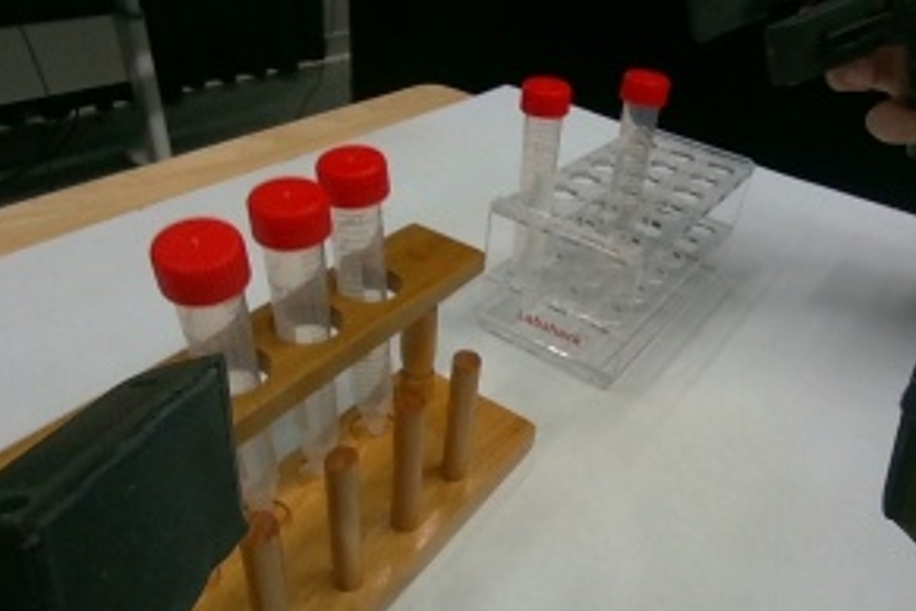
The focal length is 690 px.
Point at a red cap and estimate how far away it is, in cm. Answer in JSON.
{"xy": [199, 253], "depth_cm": 15.3}
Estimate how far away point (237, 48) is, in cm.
231.9
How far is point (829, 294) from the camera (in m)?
0.428
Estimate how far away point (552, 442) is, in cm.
30.4
